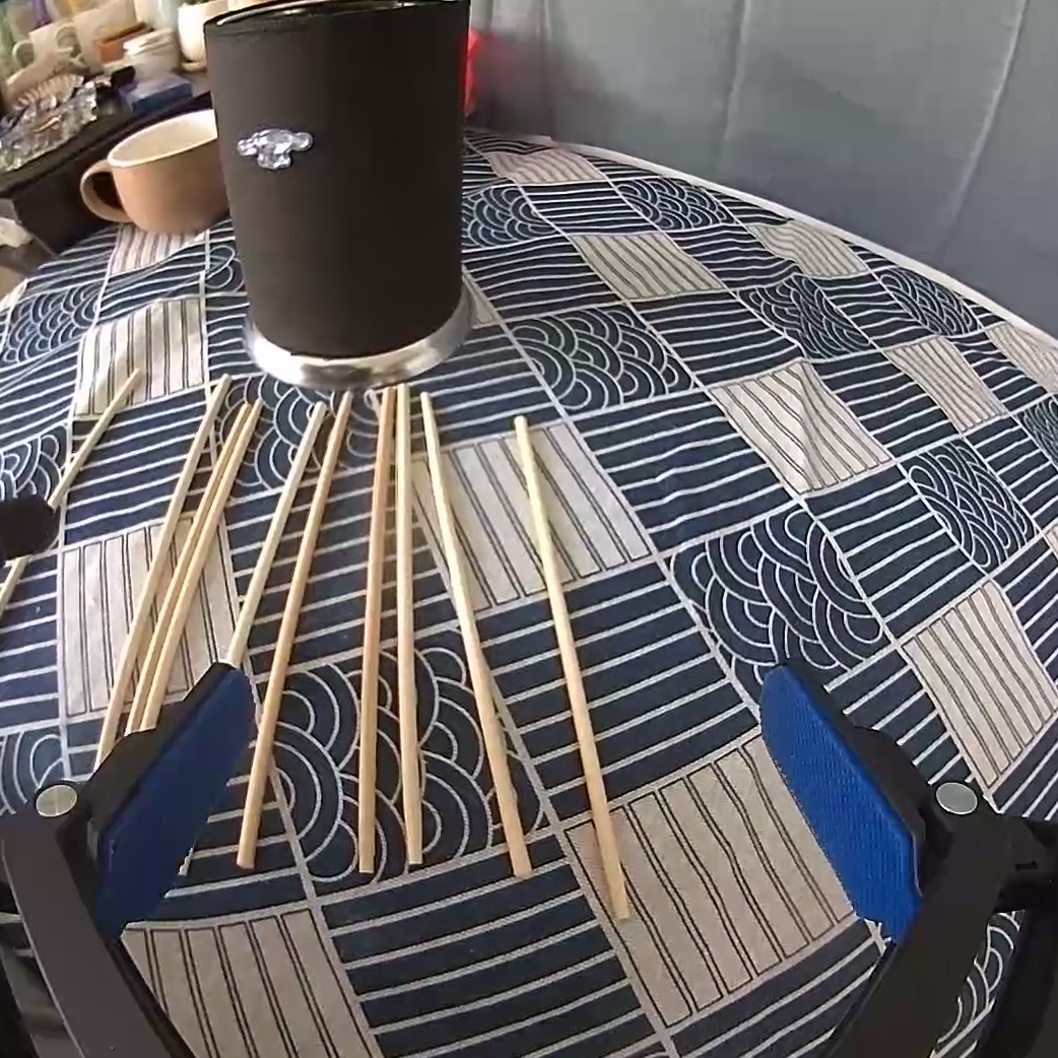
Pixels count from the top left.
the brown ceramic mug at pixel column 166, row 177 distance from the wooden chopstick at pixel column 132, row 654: 30cm.
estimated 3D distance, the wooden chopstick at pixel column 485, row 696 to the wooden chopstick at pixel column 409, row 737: 3cm.
